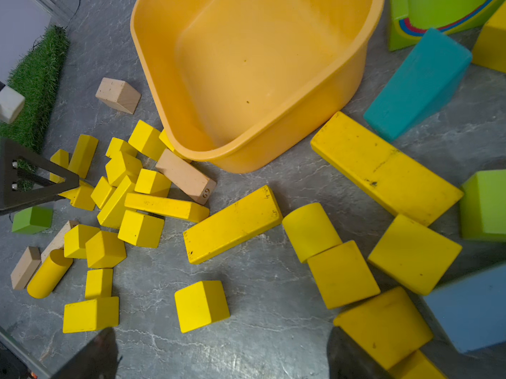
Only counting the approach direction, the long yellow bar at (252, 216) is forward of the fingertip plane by 11 centimeters.
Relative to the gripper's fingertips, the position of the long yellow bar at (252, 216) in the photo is higher.
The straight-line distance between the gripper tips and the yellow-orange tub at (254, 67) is 24 centimeters.
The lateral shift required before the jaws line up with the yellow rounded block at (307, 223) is 6 centimeters right.
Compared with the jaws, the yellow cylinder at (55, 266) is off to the left.
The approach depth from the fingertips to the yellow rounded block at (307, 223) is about 8 centimeters.
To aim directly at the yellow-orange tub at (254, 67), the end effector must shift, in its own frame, up.
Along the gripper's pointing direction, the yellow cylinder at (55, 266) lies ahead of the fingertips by 18 centimeters.
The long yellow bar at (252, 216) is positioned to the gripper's right.
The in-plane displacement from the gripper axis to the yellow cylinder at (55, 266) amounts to 21 centimeters left and 11 centimeters down.
